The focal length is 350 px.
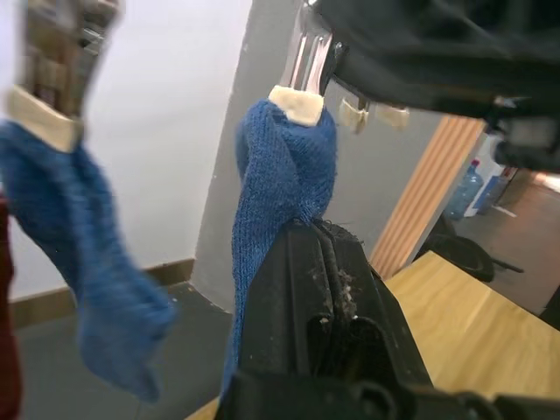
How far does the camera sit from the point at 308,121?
10.1cm

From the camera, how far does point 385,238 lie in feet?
1.915

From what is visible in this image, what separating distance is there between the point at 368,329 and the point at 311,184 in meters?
0.048

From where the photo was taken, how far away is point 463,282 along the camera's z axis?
1.583 ft

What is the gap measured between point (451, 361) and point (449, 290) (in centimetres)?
12.3

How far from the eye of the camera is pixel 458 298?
449 mm

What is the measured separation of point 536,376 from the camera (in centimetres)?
35.5

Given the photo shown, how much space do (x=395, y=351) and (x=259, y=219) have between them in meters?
0.047

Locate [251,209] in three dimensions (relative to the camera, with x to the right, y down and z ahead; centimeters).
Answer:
(-0.8, 0.0, 9.2)

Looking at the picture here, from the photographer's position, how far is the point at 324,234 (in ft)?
0.292

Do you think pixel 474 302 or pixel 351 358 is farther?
pixel 474 302

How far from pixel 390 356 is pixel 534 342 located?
0.455 metres

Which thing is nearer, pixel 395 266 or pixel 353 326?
pixel 353 326

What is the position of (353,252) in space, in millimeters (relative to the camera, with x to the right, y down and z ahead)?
(17, 10, 81)

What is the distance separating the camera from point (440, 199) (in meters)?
0.536

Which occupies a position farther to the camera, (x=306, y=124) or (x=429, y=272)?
(x=429, y=272)

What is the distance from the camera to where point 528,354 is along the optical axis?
37.8 cm

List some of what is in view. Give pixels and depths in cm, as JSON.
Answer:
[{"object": "cream-tipped clip", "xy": [297, 102], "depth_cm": 10.4}, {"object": "blue sock", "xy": [285, 166], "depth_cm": 9.2}]
